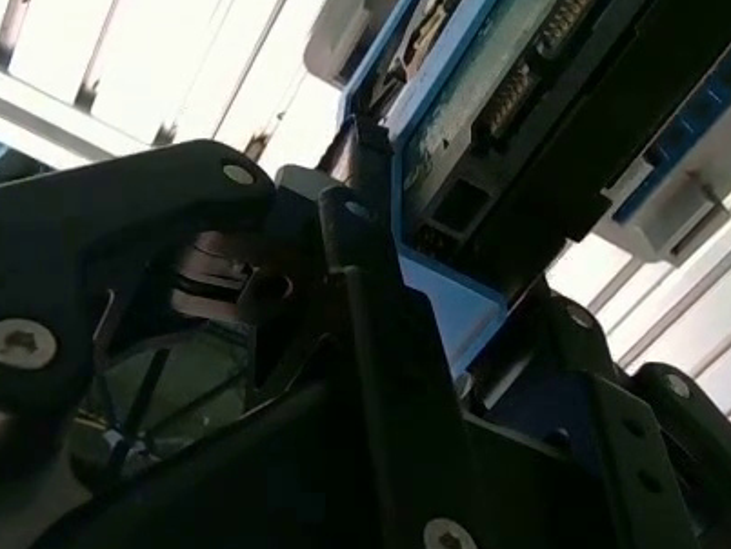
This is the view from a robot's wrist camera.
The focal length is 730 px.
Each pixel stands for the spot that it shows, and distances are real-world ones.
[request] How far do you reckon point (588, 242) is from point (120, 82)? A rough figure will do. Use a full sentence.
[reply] The straight-line distance between point (588, 242) and point (120, 82) is 24 cm.
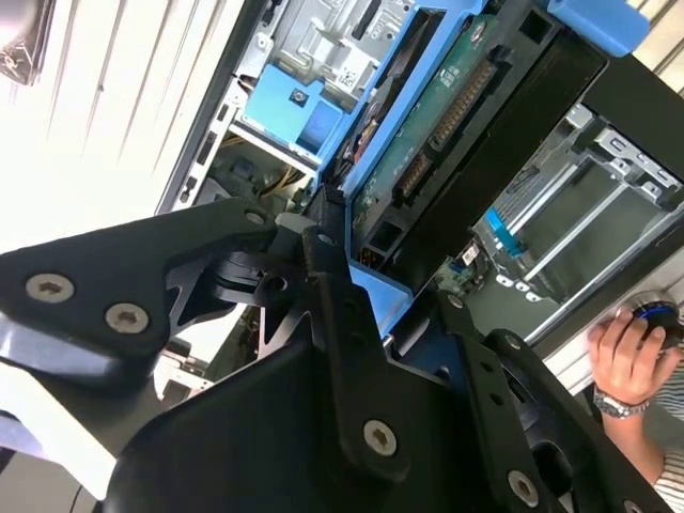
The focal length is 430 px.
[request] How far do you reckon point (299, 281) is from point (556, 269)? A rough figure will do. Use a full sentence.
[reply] The straight-line distance between point (299, 281) and point (556, 269) is 38 cm.
